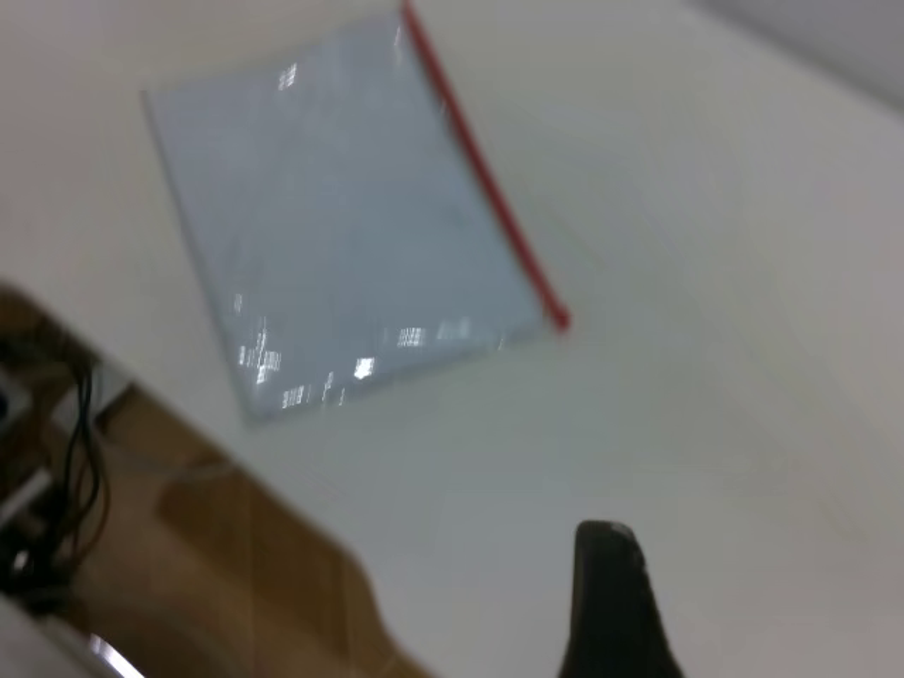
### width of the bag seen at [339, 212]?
approx. 0.235 metres

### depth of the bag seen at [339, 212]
approx. 0.658 metres

